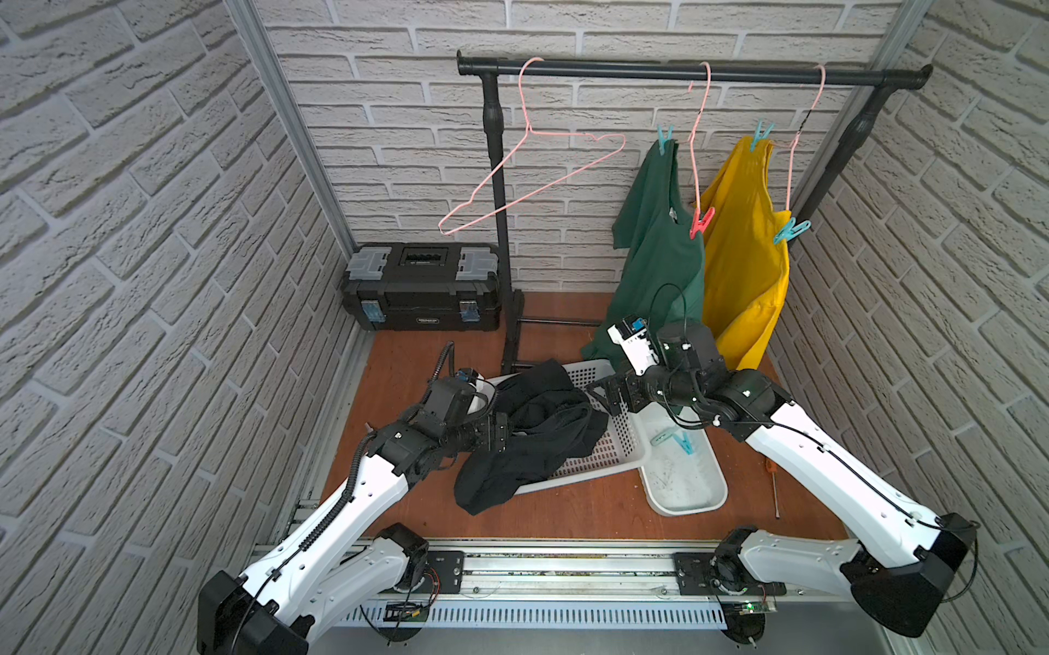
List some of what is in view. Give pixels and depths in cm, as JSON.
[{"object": "teal clothespin lower black shirt", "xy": [682, 438], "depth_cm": 93.3}, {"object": "pink hanger of green shirt", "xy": [693, 156], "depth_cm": 61.3}, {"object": "green t-shirt", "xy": [657, 251], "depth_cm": 72.9}, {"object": "red clothespin green shirt", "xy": [700, 224], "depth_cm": 57.2}, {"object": "black t-shirt", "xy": [541, 409], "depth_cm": 88.5}, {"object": "black clothes rack", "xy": [514, 320], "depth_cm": 111.5}]
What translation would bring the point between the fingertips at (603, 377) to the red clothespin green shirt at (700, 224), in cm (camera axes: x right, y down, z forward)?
11.6, -24.0, -15.0
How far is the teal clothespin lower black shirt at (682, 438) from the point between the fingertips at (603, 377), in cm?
34.8
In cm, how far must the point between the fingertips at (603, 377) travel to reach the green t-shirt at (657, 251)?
25.3
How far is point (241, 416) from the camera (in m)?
0.731
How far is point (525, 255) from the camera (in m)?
1.174
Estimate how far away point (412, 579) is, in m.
0.663
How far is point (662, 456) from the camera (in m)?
0.904
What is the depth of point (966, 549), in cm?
39.4
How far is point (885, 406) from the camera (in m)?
0.769
